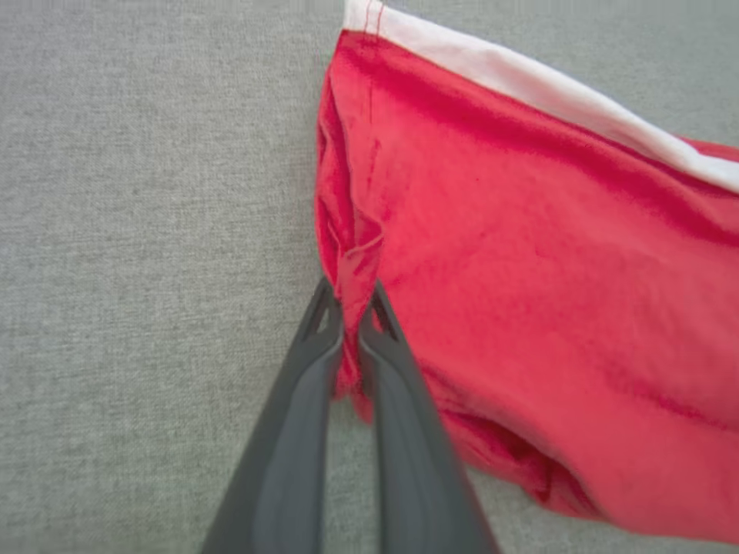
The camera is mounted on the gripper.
- Tell me whether the point at (158, 92) is closer to the camera than the point at (663, 90).
- Yes
- Estimate the camera's range to the point at (287, 38). In centimetres, please.
- 17.1 cm
- Is the red shorts at (576, 308) less than 8 cm from the camera?
- No
- What's farther from the viewpoint: the point at (395, 207) or the point at (77, 435)?
- The point at (395, 207)
- Give me the depth of the point at (219, 439). In centimetres, please.
- 10.8 cm
- The point at (222, 375) — depth, in centimetres?
- 11.4 cm
